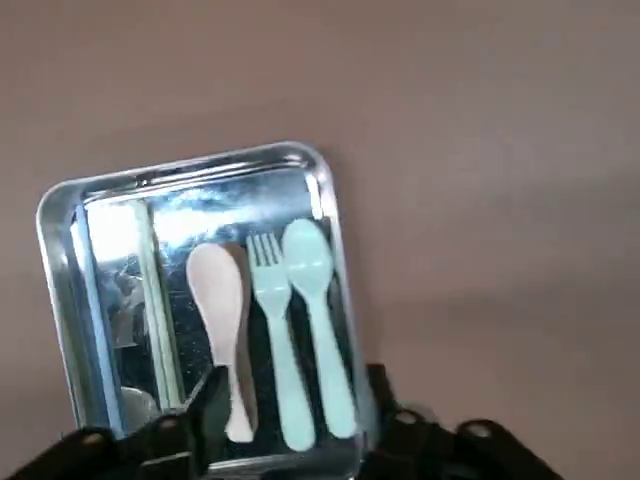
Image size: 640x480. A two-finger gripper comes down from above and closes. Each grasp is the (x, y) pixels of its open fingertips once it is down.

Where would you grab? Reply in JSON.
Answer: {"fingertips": [[41, 311], [116, 298]]}

